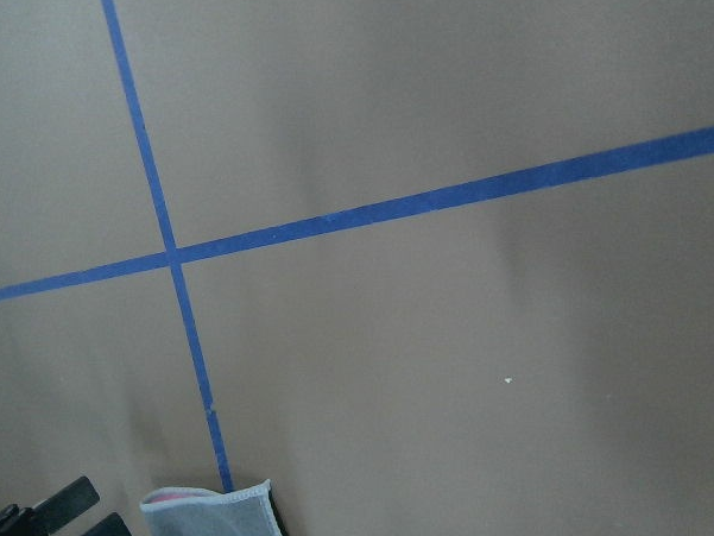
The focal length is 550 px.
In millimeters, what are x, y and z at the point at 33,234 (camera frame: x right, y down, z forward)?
(-254, -26, 429)

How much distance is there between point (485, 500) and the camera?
28.9cm

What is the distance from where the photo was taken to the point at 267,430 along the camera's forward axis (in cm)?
35.0

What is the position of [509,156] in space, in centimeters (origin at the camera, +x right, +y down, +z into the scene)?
(7.0, -5.1, 25.1)

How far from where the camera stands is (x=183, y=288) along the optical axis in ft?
1.183

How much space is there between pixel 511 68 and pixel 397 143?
63mm

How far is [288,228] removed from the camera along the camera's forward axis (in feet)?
1.030

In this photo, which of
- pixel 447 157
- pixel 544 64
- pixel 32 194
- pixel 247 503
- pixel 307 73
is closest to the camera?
pixel 544 64

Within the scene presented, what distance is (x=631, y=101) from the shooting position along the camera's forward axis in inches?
8.83

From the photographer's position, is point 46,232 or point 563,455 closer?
point 563,455

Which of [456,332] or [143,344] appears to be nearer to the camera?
[456,332]

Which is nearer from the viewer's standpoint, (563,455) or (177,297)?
(563,455)

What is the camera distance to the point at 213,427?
0.373m

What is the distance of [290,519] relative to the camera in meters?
0.356

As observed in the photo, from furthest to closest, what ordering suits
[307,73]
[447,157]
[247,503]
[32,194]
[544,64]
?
[32,194]
[247,503]
[307,73]
[447,157]
[544,64]

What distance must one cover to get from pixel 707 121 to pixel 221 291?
0.268 metres

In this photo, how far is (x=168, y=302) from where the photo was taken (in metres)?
0.370

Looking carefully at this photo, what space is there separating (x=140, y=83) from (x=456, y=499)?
314 millimetres

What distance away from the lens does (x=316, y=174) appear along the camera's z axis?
0.982 feet

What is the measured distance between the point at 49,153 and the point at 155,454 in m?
0.236

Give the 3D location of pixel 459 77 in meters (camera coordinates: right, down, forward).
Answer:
(0.047, -0.088, 0.255)

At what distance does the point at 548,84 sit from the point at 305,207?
0.138 meters

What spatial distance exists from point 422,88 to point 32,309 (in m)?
0.370
